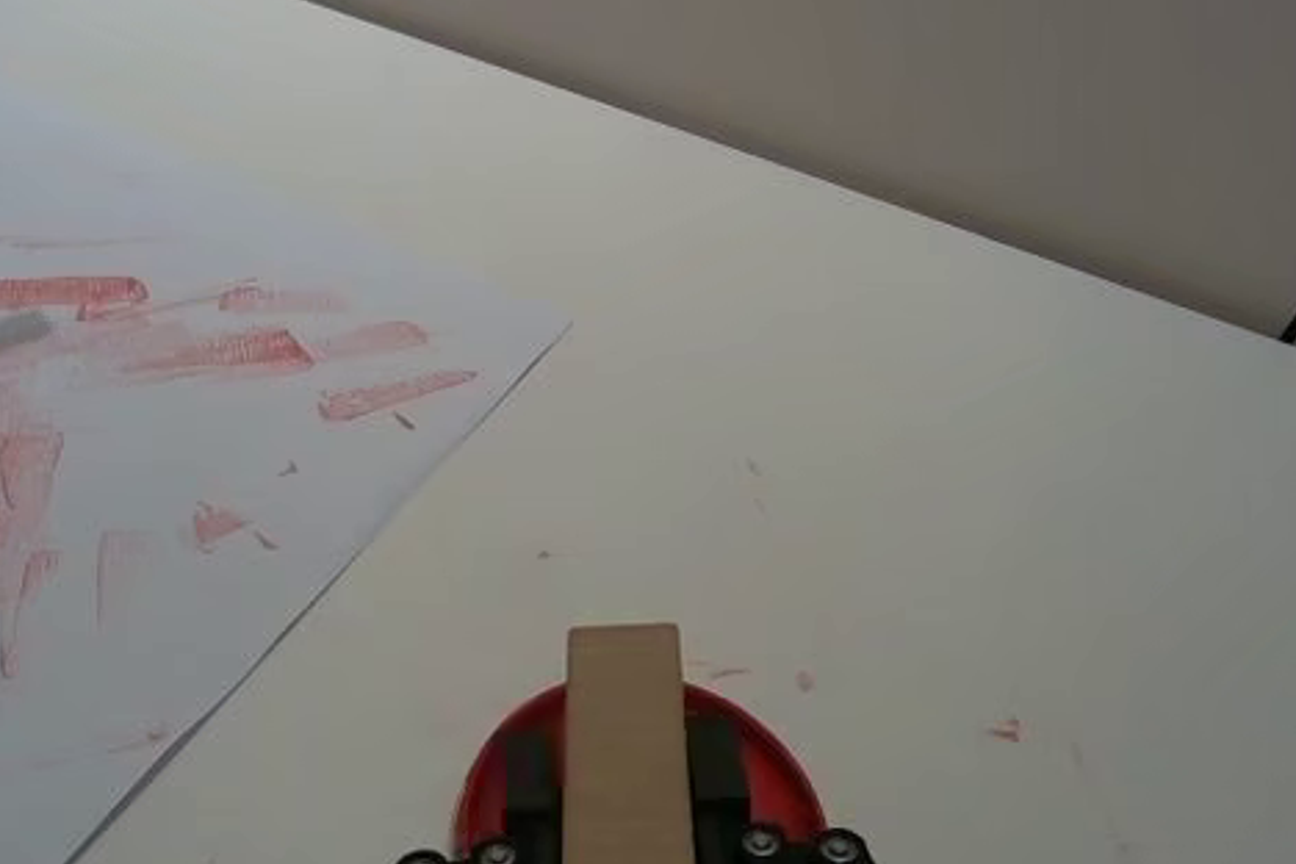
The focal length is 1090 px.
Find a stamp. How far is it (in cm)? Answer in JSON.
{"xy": [627, 796], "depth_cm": 14.9}
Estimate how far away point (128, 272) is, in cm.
29.2
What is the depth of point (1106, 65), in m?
0.36
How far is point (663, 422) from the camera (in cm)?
28.6
